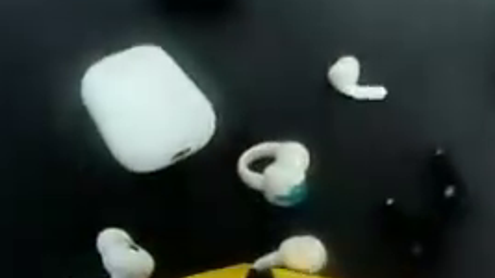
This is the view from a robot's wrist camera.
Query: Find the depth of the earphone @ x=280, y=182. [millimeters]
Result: 143 mm
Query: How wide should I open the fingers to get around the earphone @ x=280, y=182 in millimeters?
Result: 27 mm
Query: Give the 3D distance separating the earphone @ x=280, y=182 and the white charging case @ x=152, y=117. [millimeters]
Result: 55 mm
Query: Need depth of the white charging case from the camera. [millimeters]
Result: 149 mm
